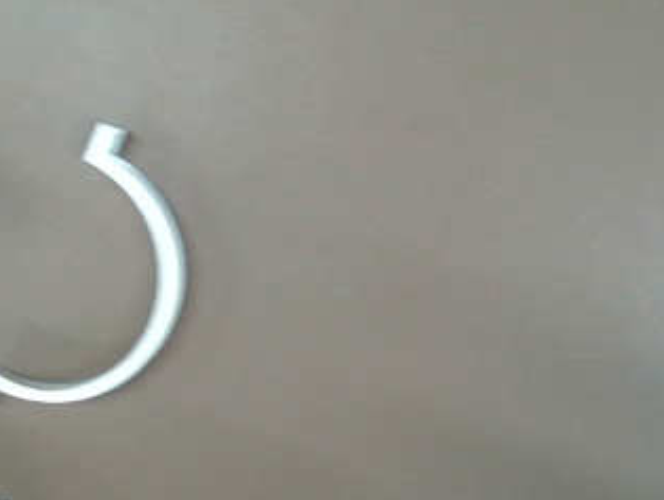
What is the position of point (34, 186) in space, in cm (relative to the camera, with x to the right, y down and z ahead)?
(-19.0, -4.0, 51.5)

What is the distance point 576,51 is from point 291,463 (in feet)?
1.031

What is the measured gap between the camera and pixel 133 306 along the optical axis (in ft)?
1.709

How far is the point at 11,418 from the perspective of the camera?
528 mm

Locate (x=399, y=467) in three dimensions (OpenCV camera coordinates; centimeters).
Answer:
(4.3, 13.9, 52.8)

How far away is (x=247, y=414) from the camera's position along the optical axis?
52.6 cm

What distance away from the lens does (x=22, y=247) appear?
1.700 ft

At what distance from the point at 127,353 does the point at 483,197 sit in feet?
0.812

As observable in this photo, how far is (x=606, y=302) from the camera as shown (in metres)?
0.517

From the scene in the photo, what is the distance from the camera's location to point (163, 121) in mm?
511

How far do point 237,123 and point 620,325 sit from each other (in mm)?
272

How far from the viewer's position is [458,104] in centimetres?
50.8

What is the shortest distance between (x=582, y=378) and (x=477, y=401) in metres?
0.068

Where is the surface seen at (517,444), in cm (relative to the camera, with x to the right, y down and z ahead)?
(11.8, 12.4, 52.6)

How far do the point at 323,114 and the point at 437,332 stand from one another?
0.506ft

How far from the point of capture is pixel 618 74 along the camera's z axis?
19.88 inches

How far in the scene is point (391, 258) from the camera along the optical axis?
0.516 meters

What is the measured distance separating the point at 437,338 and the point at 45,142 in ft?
0.912
